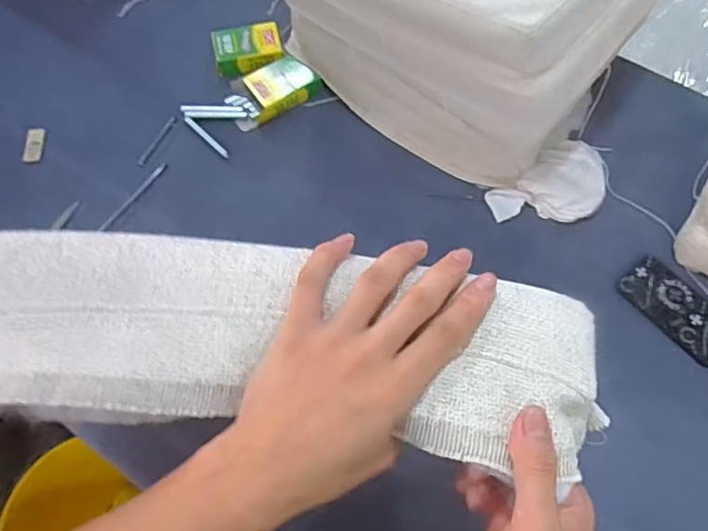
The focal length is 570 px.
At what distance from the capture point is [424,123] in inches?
35.06

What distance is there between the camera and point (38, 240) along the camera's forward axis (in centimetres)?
37.5

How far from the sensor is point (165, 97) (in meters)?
1.090

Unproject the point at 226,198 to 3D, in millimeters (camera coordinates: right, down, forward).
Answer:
(-199, -108, 916)

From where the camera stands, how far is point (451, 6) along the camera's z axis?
658 mm

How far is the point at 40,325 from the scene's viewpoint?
35.6 centimetres

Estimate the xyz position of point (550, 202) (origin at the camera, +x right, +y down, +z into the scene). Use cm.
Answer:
(30.4, -9.8, 85.5)

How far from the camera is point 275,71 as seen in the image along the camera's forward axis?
1.000m

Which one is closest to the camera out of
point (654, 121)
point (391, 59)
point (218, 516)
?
point (218, 516)

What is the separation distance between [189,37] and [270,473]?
105.4cm

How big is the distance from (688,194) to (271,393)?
79.7cm

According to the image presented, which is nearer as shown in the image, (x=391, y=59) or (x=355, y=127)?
(x=391, y=59)

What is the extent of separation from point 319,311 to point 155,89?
892mm

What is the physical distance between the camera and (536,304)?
0.357 metres

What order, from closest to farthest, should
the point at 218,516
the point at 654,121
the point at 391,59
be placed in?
the point at 218,516 → the point at 391,59 → the point at 654,121

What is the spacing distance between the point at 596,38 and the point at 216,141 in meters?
0.598

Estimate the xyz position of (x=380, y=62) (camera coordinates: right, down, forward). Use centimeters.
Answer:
(4.1, -30.8, 84.8)

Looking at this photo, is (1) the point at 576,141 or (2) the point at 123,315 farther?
(1) the point at 576,141

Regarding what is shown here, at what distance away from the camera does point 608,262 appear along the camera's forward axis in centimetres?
82.6

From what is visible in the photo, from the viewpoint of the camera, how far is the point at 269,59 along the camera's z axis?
3.327 ft

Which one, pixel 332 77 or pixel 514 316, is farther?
pixel 332 77

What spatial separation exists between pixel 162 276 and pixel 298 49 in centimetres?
80.7

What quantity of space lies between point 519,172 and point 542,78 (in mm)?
209
